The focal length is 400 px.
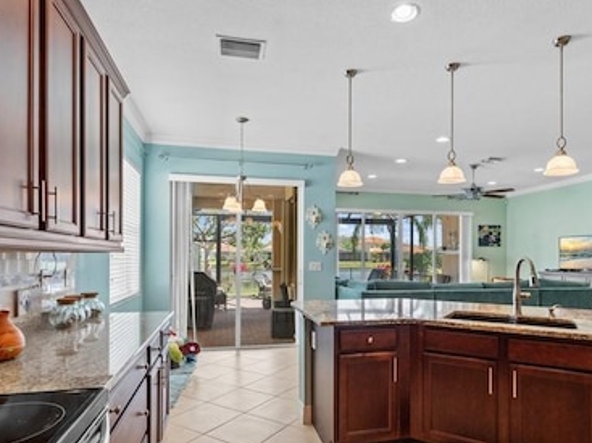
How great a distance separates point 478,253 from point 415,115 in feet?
20.2

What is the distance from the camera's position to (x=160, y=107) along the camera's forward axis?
4317mm

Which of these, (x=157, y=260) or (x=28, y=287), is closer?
(x=28, y=287)

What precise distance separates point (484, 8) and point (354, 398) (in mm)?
2535

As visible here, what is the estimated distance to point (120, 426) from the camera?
4.94ft

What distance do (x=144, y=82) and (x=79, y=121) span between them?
1.81 metres

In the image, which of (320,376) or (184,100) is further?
(184,100)

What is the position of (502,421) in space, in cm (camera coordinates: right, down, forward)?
(121, 118, 220)

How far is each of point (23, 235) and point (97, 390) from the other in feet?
2.08

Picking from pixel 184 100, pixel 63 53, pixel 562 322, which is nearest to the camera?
pixel 63 53

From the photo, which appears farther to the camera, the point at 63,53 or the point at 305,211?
the point at 305,211

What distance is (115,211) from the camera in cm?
280

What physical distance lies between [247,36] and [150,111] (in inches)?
76.5

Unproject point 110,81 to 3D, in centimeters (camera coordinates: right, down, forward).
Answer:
(-113, -83, 265)

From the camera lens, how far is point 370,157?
632 centimetres

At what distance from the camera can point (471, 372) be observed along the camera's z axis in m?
2.32

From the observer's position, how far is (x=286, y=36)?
9.61 ft

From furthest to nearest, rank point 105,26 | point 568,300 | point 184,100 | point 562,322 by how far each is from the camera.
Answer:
1. point 568,300
2. point 184,100
3. point 105,26
4. point 562,322

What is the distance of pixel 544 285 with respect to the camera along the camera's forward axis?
5.53m

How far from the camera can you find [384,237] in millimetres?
9310

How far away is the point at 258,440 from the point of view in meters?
2.71

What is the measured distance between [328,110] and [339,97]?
13.7 inches

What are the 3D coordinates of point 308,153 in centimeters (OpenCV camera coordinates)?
(19, -89, 572)
